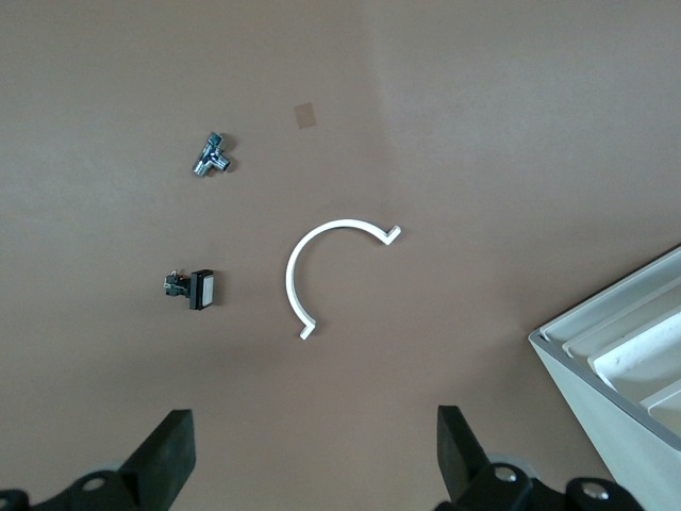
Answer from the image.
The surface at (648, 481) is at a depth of 43.4 cm.
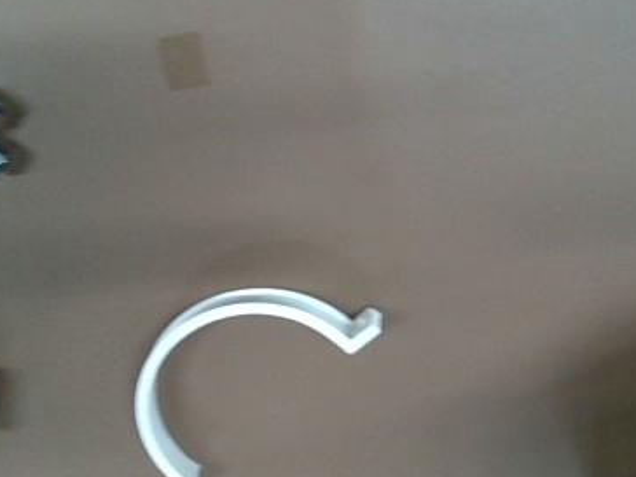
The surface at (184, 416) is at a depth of 46.3 cm.
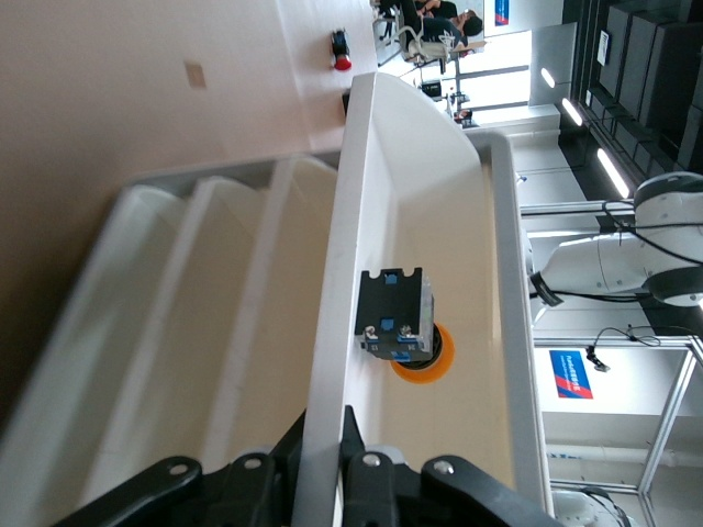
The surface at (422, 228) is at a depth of 27.9 cm.
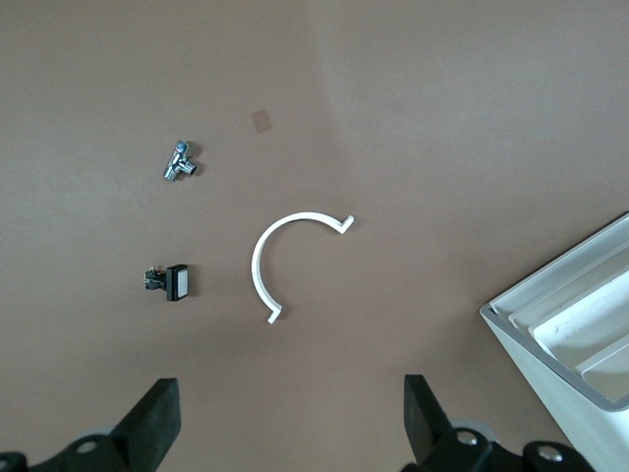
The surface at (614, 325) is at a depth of 41.5 cm.
